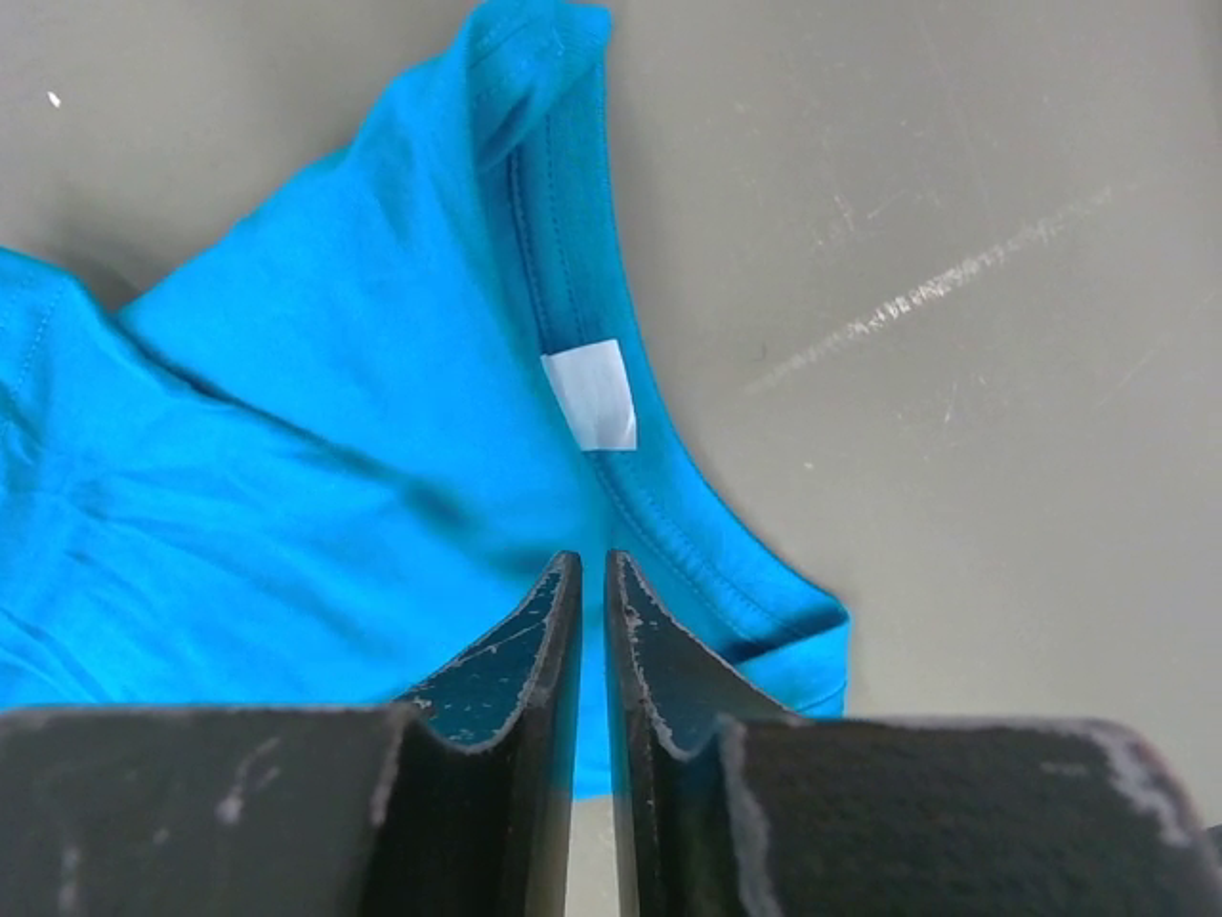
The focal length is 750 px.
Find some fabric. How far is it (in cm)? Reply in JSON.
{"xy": [287, 478], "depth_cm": 18.9}
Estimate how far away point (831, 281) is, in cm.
17.3
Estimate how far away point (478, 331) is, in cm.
17.0
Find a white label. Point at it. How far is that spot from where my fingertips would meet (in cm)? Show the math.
Where the fingertips would meet: pixel (592, 566), depth ≈ 14.9 cm
White label: pixel (587, 377), depth ≈ 17.9 cm
Ahead = object depth - fingertip depth = 17.9 - 14.9 = 3.0 cm
Right of the fingertips ≈ -0.2 cm
Down from the fingertips ≈ -4.1 cm
Distance = sqrt(ahead^2 + right^2 + down^2) = sqrt(3.0^2 + (-0.2)^2 + (-4.1)^2) = 5.1 cm
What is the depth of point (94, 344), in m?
0.181
